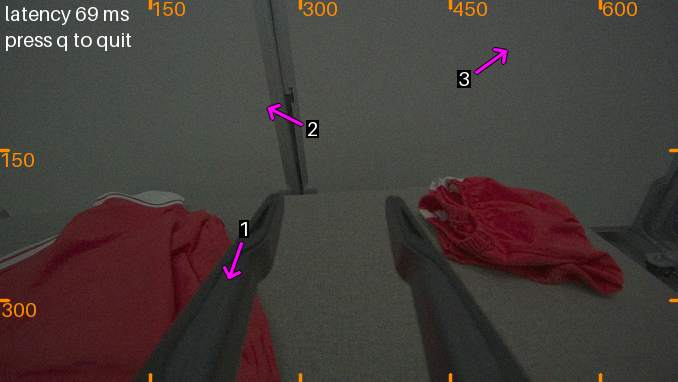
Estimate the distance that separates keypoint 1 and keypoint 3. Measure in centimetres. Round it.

about 73 cm

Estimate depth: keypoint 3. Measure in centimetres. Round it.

about 58 cm

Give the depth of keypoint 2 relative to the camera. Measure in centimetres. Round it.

about 64 cm

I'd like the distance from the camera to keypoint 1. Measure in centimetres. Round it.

about 7 cm

